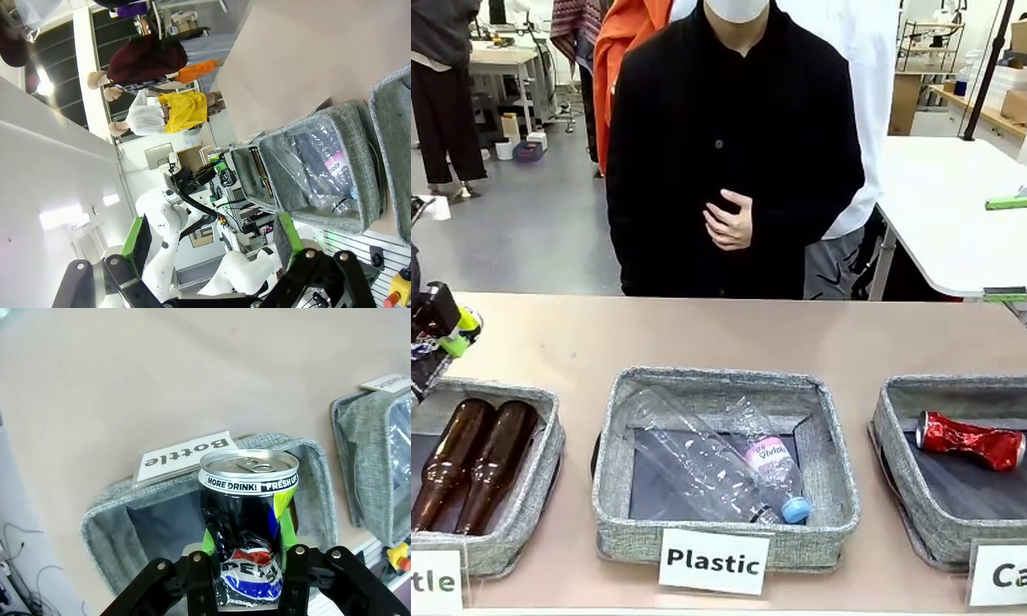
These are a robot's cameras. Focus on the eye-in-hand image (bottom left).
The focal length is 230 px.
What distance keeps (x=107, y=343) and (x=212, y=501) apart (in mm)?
283

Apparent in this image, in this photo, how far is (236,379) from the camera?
29.7 centimetres

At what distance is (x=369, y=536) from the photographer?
357 mm

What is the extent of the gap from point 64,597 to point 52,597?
0.029m

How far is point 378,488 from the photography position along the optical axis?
248 mm

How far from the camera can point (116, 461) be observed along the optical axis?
29.4cm

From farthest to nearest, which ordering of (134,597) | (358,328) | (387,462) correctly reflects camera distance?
(358,328), (387,462), (134,597)

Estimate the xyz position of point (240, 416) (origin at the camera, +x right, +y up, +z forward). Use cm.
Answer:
(4.7, 6.5, 30.4)

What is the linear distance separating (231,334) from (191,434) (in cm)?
15.4

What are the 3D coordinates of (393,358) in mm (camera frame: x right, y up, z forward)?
(377, 217, 319)

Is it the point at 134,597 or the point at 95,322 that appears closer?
the point at 134,597

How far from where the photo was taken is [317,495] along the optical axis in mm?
278

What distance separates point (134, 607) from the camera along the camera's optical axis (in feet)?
0.249

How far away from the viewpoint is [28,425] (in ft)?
0.896

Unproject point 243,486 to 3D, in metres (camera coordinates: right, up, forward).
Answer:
(0.017, -0.010, 0.104)

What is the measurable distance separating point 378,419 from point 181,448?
249mm

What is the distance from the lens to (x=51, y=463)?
284 mm

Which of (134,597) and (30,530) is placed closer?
(134,597)

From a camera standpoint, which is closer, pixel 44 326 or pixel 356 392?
pixel 44 326

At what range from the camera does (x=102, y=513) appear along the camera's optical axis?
9.85 inches

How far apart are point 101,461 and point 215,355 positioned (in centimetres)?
21.0

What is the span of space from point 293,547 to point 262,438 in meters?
0.199

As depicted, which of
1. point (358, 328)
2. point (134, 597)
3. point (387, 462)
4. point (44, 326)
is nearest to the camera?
point (134, 597)
